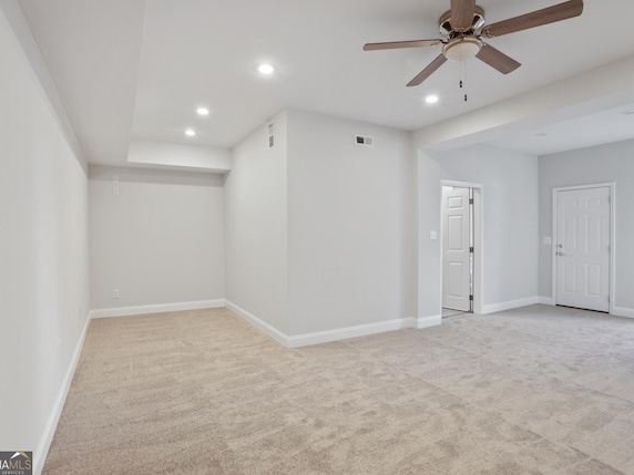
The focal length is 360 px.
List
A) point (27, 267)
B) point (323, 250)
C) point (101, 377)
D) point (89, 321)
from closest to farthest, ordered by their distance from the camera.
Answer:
1. point (27, 267)
2. point (101, 377)
3. point (323, 250)
4. point (89, 321)

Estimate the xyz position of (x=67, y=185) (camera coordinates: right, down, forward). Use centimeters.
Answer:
(-229, -48, 328)

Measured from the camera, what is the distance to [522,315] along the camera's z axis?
5717 millimetres

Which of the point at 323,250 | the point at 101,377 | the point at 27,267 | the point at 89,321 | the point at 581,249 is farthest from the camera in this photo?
the point at 581,249

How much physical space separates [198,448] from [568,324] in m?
5.18

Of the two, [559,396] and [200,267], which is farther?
[200,267]

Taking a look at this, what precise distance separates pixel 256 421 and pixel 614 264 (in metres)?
6.22

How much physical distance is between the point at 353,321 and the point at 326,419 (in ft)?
6.70

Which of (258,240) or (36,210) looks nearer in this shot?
(36,210)

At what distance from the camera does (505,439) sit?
228 centimetres

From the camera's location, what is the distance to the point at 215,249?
646 cm

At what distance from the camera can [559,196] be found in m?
6.49

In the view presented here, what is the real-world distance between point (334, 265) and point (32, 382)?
10.0 feet

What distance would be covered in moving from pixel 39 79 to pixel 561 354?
5.12 metres

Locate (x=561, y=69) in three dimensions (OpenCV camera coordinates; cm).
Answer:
(214, -148, 315)

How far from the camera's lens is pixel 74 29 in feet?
6.48

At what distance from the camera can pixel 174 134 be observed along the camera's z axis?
5154 mm

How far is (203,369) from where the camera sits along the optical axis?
348 centimetres

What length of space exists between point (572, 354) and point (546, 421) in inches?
69.6

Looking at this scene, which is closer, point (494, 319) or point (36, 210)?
point (36, 210)

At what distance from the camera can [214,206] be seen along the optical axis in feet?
21.2

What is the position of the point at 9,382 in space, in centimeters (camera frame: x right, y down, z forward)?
(-133, 63, 155)

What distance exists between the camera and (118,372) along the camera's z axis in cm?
340
